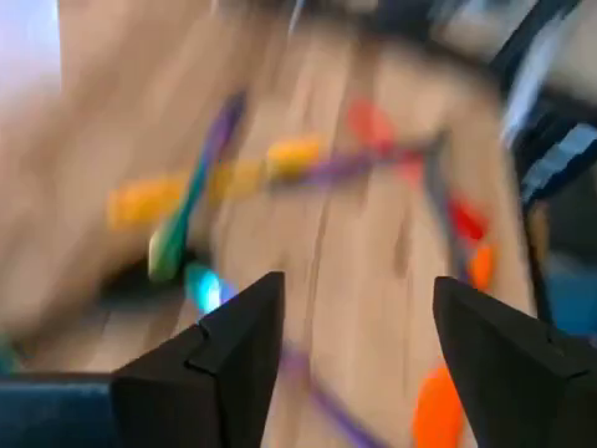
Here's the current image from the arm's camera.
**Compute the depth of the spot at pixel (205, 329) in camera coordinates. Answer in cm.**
Roughly 7.5 cm

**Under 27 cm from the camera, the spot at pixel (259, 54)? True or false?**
False

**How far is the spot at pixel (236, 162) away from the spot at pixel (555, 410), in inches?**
Roughly 13.7 in

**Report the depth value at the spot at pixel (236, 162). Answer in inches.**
Roughly 15.0 in

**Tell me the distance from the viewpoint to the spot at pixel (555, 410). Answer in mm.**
Roughly 56 mm

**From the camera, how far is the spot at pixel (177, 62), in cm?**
Roughly 43.0 cm

